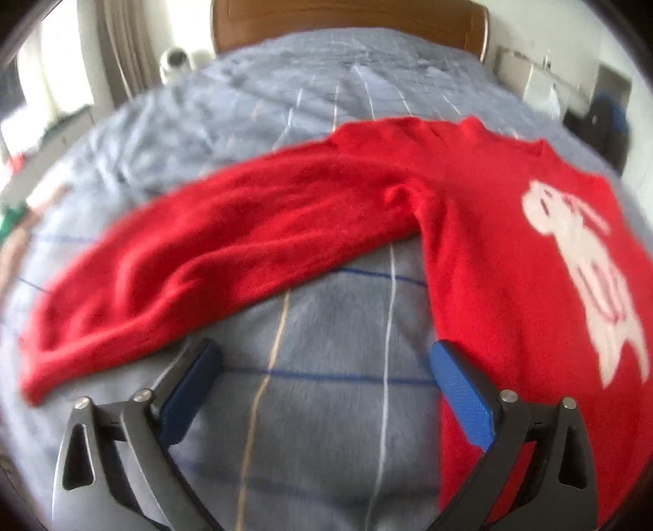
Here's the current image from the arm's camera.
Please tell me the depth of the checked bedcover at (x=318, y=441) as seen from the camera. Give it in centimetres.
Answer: About 7.5cm.
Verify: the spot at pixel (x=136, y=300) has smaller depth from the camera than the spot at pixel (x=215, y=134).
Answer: Yep.
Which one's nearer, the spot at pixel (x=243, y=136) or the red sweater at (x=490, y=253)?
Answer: The red sweater at (x=490, y=253).
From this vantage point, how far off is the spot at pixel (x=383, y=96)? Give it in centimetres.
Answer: About 31.0cm.
